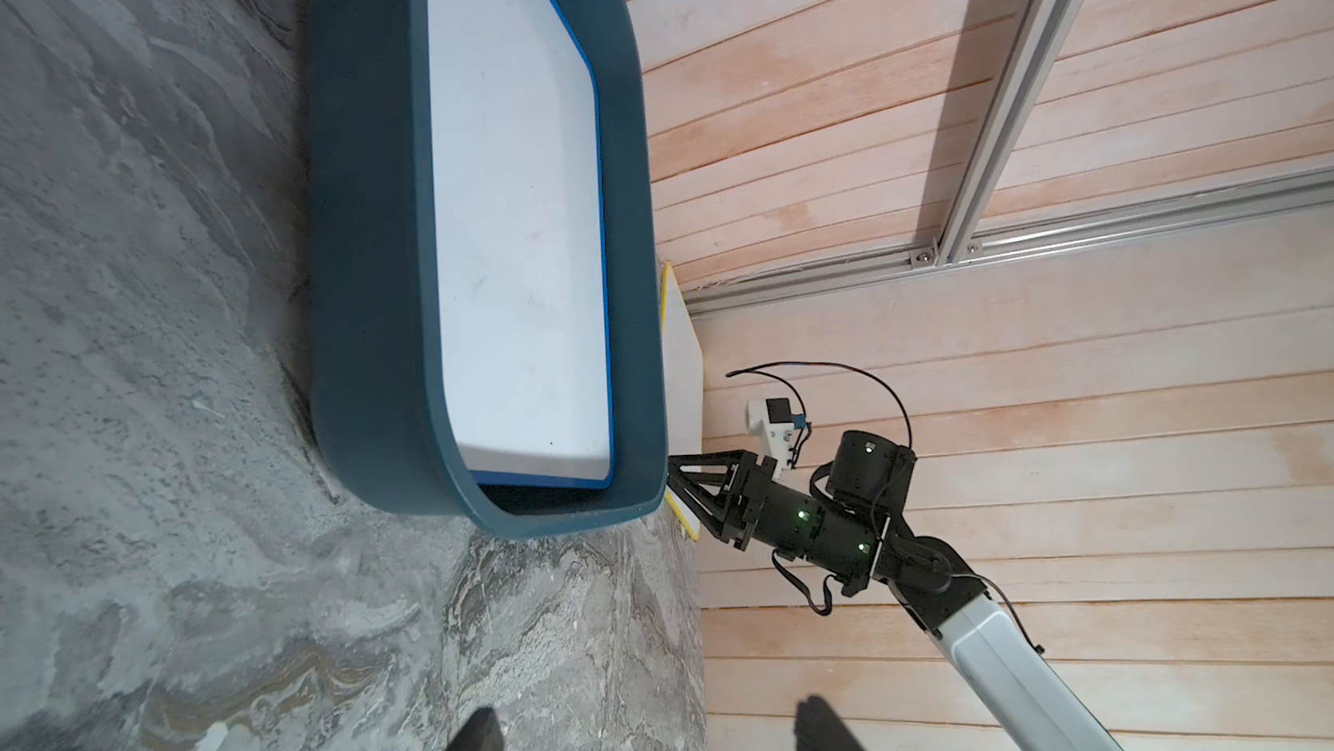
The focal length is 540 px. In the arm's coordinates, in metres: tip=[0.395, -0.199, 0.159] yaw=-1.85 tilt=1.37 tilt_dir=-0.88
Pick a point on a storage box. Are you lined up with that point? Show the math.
Storage box: at (362, 259)
Going straight down, the gripper lands at: (123, 718)
Error right in the image ≈ -0.008 m, ignoring height (the point only appears right of the landing spot because of the viewpoint)
Error up in the image ≈ 0.123 m
Image right, in the arm's axes = (cos(yaw), sin(yaw)) = (cos(-1.85), sin(-1.85)) = (-0.276, -0.961)
Image up, in the arm's axes = (-sin(yaw), cos(yaw)) = (0.961, -0.276)
Move = error right * image right + error up * image up = -0.008 * (-0.276, -0.961) + 0.123 * (0.961, -0.276) = (0.120, -0.026) m
Target = tip + move = (0.395, -0.199) + (0.120, -0.026) = (0.515, -0.225) m
Length of the move = sqrt(0.120^2 + (-0.026)^2) = 0.123 m
Lined up (within 0.02 m)? 0.123 >= 0.02, so no
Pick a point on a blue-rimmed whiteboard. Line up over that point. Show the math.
Blue-rimmed whiteboard: at (519, 217)
Going straight down, the gripper lands at: (123, 718)
Error right in the image ≈ 0.086 m
Error up in the image ≈ 0.238 m
Image right, in the arm's axes = (cos(yaw), sin(yaw)) = (cos(-1.85), sin(-1.85)) = (-0.276, -0.961)
Image up, in the arm's axes = (-sin(yaw), cos(yaw)) = (0.961, -0.276)
Move = error right * image right + error up * image up = 0.086 * (-0.276, -0.961) + 0.238 * (0.961, -0.276) = (0.205, -0.148) m
Target = tip + move = (0.395, -0.199) + (0.205, -0.148) = (0.600, -0.347) m
Length of the move = sqrt(0.205^2 + (-0.148)^2) = 0.253 m
Lined up already (within 0.02 m)? 0.253 >= 0.02, so no
